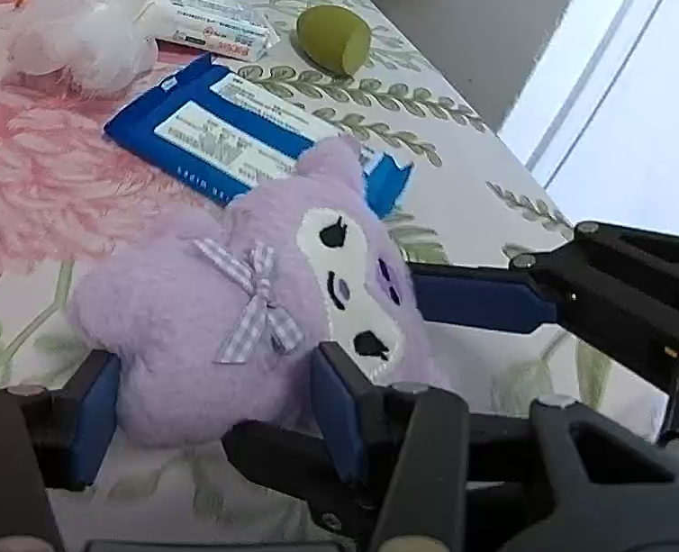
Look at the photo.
depth reading for the point at <237, 516>: 20.3 cm
the point at <403, 127> or the point at <366, 408> farther away: the point at <403, 127>
sensor-to-point at <403, 235> distance: 32.7 cm
